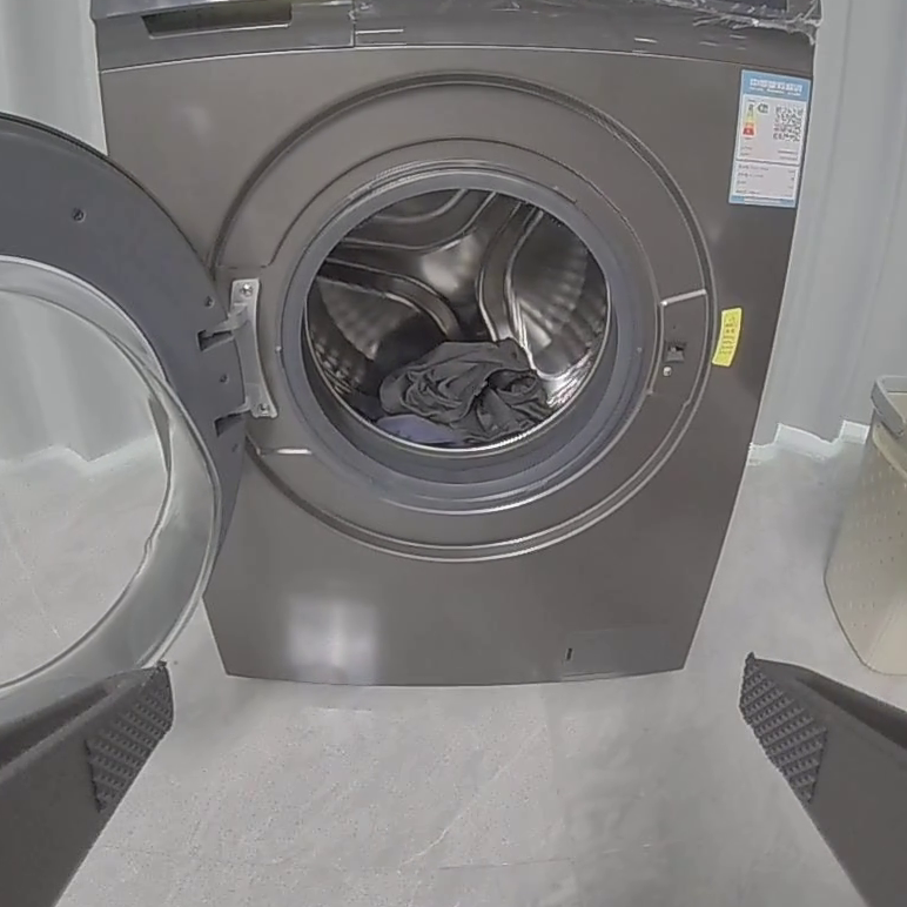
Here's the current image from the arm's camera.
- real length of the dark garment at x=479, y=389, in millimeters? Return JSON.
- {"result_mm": 196}
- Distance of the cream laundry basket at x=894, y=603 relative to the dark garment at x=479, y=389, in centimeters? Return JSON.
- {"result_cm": 62.5}
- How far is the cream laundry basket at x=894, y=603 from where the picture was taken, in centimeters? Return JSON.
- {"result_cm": 65.7}
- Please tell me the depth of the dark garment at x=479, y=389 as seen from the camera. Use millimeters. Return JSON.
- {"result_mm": 691}
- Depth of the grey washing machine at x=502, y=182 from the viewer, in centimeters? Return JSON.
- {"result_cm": 48.1}
